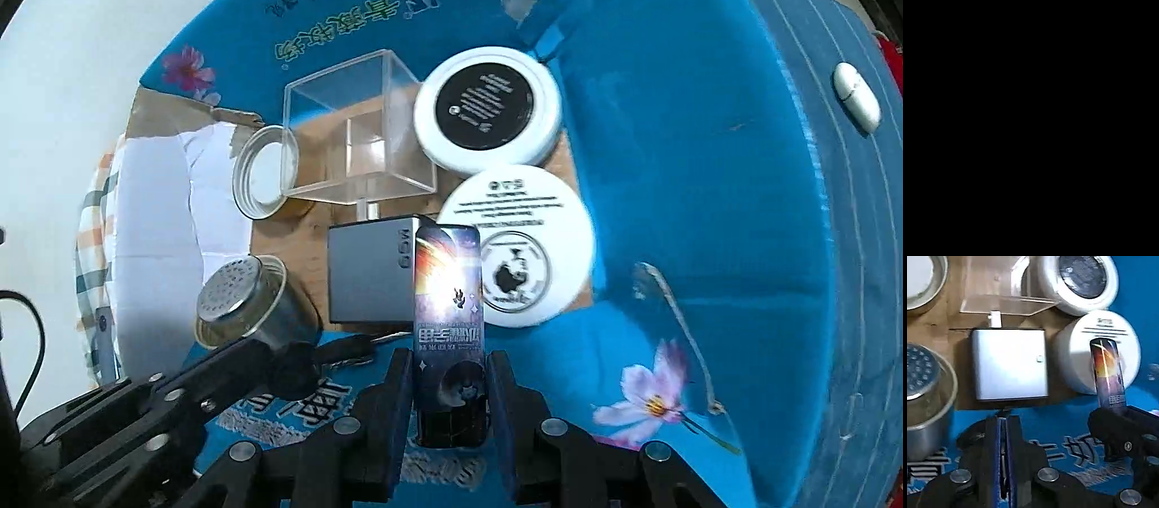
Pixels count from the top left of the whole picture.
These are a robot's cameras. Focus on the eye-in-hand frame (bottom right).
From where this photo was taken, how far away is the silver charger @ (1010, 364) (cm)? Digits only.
18.8
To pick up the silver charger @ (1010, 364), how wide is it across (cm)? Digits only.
5.3
